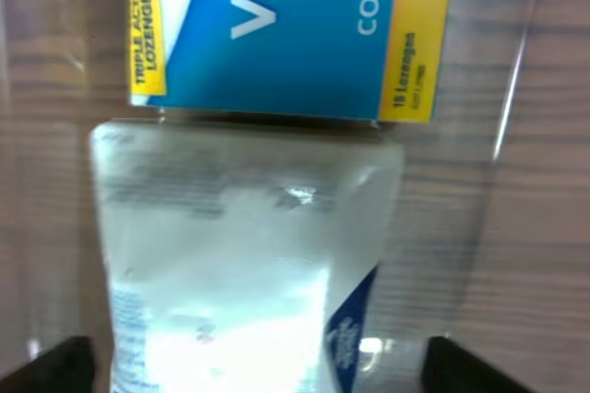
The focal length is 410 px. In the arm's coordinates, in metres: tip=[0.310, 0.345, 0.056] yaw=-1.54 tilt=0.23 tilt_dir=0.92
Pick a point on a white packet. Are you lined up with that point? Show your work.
White packet: at (244, 217)
Going straight down, the gripper lands at: (284, 252)
Offset right in the image ≈ -0.004 m
Offset up in the image ≈ 0.031 m
Image right, in the arm's axes = (cos(yaw), sin(yaw)) = (cos(-1.54), sin(-1.54)) = (0.031, -1.000)
Image up, in the arm's axes = (-sin(yaw), cos(yaw)) = (1.000, 0.031)
Move = offset right * image right + offset up * image up = -0.004 * (0.031, -1.000) + 0.031 * (1.000, 0.031) = (0.031, 0.005) m
Target = tip + move = (0.310, 0.345) + (0.031, 0.005) = (0.341, 0.350) m
Distance to move = sqrt(0.031^2 + 0.005^2) = 0.031 m
Lined up (within 0.02 m)? 0.031 >= 0.02, so no
